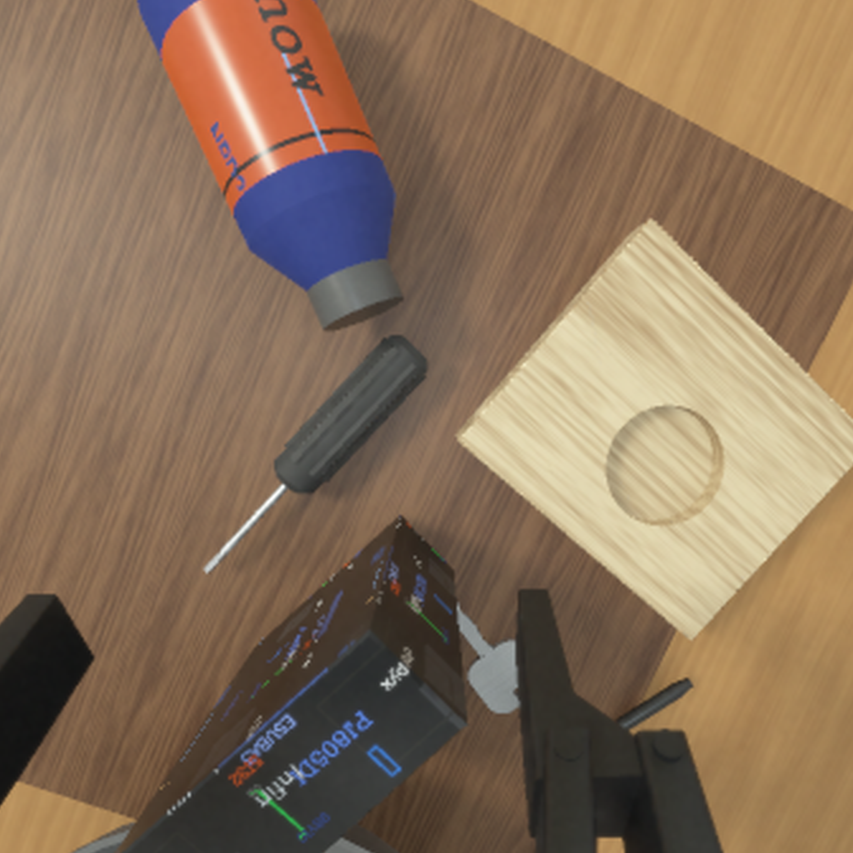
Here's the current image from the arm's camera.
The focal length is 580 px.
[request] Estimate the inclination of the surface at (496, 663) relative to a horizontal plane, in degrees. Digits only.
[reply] 1
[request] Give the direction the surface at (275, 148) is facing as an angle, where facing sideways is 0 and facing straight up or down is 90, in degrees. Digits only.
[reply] 85
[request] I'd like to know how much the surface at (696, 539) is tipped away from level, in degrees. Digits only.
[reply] 0
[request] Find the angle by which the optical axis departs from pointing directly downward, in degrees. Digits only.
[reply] 5
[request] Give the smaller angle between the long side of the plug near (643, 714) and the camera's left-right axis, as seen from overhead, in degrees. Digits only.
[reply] 33
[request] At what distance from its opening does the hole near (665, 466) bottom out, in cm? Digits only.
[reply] 1
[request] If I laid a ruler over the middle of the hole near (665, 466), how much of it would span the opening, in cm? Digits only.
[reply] 5
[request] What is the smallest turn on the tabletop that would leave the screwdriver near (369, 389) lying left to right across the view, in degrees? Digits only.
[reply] 47
